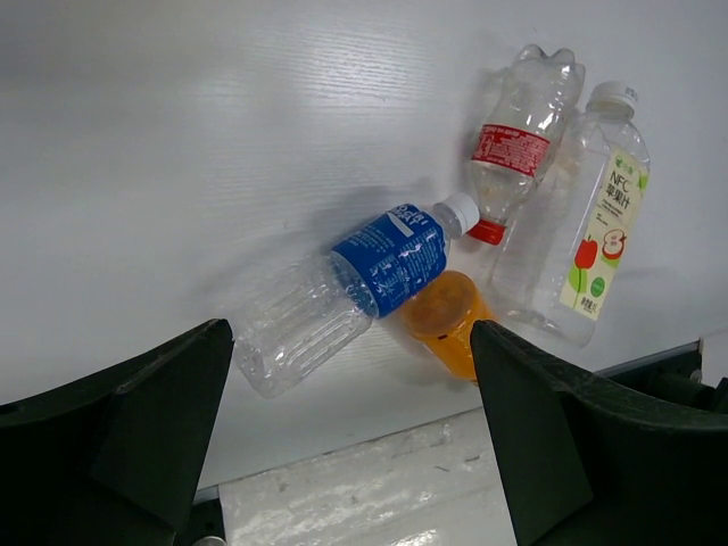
Copying the photo's arrangement of the orange bottle located at <438, 317> and the fruit-print bottle located at <552, 273> onto a shelf, which side would the orange bottle located at <438, 317> occupy, left or right?
Answer:
Left.
If the column index for the fruit-print bottle located at <552, 273> were accidentally copied from the blue-labelled bottle located at <302, 315>, would it be too large or too small, with columns numbered left to right?
Answer:
Too small.
Rotate the picture 270 degrees clockwise. Does the blue-labelled bottle located at <302, 315> end up above or below the orange bottle located at <438, 317>?
Answer:
Below.
